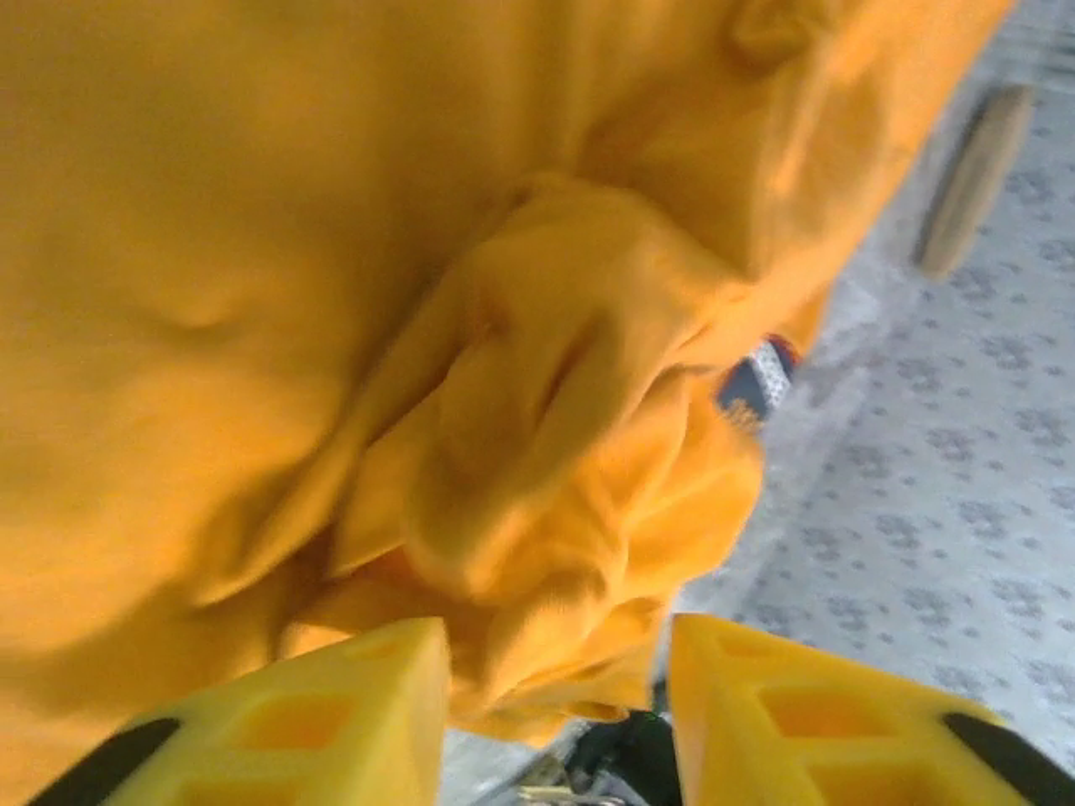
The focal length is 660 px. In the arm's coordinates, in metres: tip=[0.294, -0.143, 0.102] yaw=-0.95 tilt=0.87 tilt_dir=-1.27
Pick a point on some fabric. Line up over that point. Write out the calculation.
Fabric: pixel (378, 319)
Going straight down, the gripper lands at: (247, 395)
Error right in the picture: about 0.034 m
Error up in the picture: about 0.003 m
Picture right, in the arm's axes = (cos(yaw), sin(yaw)) = (cos(-0.95), sin(-0.95)) = (0.582, -0.813)
Picture up, in the arm's axes = (-sin(yaw), cos(yaw)) = (0.813, 0.582)
Move = error right * picture right + error up * picture up = 0.034 * (0.582, -0.813) + 0.003 * (0.813, 0.582) = (0.022, -0.026) m
Target = tip + move = (0.294, -0.143) + (0.022, -0.026) = (0.316, -0.169) m
Distance to move = sqrt(0.022^2 + (-0.026)^2) = 0.034 m
Lined up before the move (within 0.02 m)? 0.034 >= 0.02, so no
